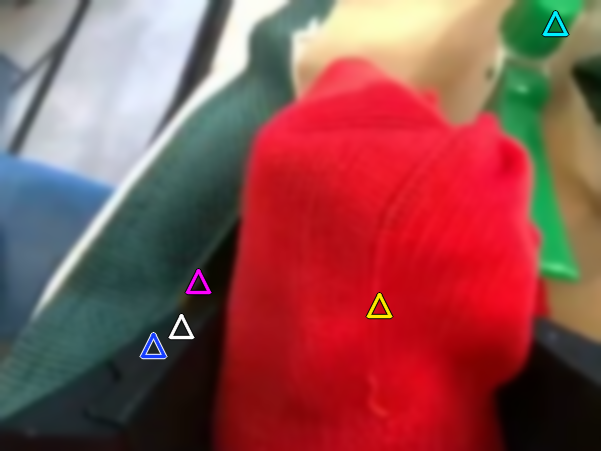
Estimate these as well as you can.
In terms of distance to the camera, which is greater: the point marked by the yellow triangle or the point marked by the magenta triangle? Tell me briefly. It would be the point marked by the magenta triangle.
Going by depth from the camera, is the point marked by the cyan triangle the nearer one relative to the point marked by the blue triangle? Nope
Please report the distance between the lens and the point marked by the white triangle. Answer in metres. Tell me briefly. It's 0.086 m away.
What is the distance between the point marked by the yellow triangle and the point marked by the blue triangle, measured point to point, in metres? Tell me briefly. That's roughly 0.034 m.
